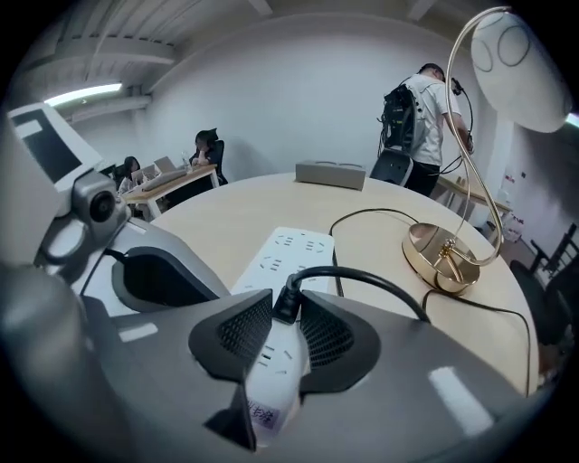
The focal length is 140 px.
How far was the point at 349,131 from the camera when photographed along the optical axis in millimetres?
1123

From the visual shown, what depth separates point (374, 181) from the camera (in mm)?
481

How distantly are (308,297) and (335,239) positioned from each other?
0.479 ft

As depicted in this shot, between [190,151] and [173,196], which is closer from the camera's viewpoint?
[173,196]

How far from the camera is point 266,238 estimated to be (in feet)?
0.758

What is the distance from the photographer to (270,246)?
0.173 metres

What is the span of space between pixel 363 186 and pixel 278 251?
409 mm

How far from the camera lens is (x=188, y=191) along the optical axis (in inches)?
40.28

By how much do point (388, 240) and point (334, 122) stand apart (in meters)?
1.417

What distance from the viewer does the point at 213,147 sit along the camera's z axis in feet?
3.985

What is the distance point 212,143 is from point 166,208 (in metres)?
0.816

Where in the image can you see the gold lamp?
[443,258]

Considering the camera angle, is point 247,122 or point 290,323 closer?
point 290,323

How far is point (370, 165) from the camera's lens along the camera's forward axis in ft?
4.083

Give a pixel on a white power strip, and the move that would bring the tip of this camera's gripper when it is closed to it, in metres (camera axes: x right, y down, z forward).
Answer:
(289, 254), offset (0.006, -0.021, 0.055)

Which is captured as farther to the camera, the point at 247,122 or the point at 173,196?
the point at 247,122

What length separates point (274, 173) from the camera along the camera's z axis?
157.5 cm

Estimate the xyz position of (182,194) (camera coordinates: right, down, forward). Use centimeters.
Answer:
(-95.5, -29.0, 99.6)

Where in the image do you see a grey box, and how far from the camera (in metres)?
[330, 174], 0.416 metres

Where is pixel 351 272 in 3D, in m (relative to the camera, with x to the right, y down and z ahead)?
(0.046, 0.034, 0.095)
